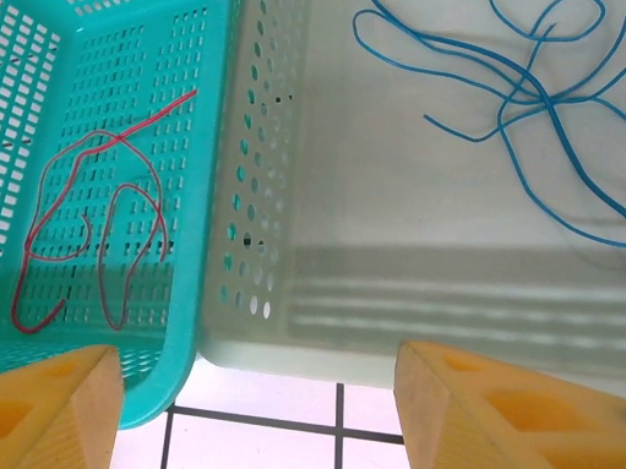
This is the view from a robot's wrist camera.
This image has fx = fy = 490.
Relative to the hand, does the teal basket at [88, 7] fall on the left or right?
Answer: left
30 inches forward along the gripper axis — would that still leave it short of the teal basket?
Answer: no
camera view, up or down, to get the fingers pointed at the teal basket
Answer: up
